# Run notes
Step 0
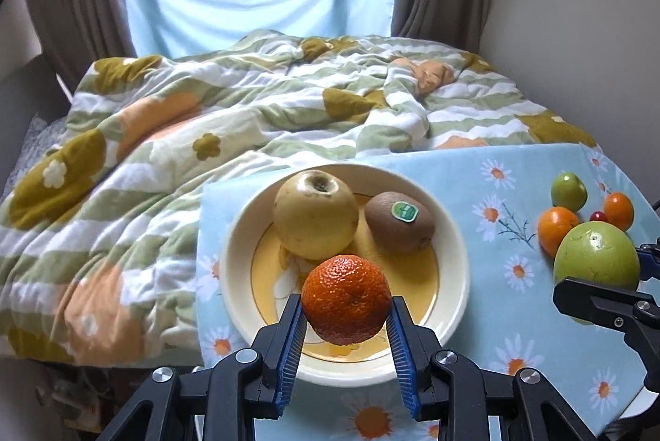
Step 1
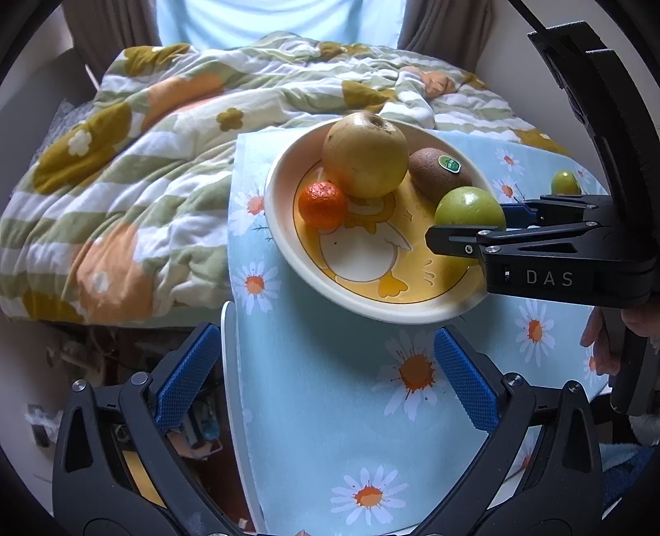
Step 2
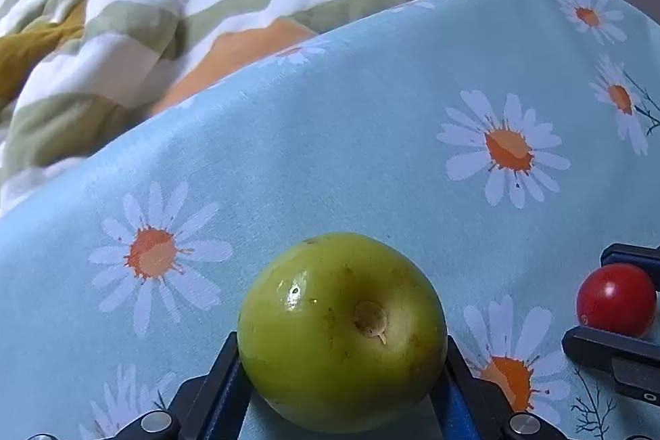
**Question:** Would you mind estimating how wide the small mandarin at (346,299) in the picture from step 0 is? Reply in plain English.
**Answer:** Best guess: 34 mm.

